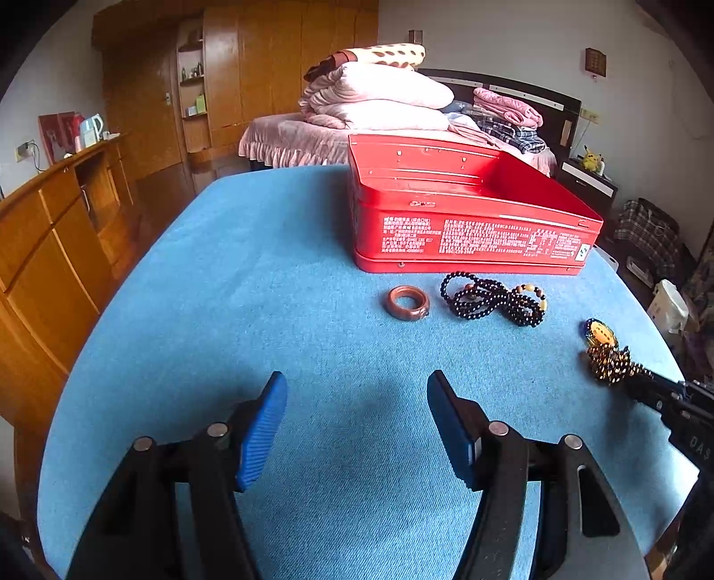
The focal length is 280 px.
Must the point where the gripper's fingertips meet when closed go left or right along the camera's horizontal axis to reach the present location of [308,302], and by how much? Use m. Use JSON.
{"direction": "left", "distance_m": 0.033}

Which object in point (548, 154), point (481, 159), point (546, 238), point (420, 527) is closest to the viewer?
point (420, 527)

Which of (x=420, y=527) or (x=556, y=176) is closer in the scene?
(x=420, y=527)

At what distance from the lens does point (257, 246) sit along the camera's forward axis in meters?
0.236

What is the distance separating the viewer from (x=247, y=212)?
0.945 ft

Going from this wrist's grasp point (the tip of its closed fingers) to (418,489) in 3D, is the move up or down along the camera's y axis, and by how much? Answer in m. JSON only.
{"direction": "down", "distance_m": 0.048}

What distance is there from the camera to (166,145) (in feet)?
7.915

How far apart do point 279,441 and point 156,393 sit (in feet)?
0.278

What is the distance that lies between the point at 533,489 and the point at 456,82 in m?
3.215

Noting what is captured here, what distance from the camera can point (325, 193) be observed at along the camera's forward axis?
322 millimetres

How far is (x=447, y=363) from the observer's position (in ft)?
0.497

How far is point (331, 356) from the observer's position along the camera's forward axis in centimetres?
15.4

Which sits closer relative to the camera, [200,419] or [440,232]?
[200,419]

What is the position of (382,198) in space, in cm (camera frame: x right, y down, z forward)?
(1.6, -6.8, 16.6)

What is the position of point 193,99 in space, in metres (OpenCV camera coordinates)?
(-1.892, -2.372, 2.080)

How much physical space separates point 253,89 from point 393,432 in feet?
11.487

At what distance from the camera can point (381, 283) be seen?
0.200 metres

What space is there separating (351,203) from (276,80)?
3.360 metres

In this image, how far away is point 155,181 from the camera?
7.591 feet

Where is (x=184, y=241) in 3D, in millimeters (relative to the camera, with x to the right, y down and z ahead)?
(-186, -68, 248)

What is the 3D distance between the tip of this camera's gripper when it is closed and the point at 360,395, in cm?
1.4

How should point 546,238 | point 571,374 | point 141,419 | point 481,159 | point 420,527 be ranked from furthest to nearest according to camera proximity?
point 481,159, point 546,238, point 571,374, point 141,419, point 420,527

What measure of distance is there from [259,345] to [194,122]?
11.654 feet

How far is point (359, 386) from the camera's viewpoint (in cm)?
14.1

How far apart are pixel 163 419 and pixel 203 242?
18.7cm

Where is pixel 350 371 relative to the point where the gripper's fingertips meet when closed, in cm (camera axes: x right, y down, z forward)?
(-0.3, 0.2, 1.7)

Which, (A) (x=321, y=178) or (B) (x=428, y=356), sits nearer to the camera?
(B) (x=428, y=356)
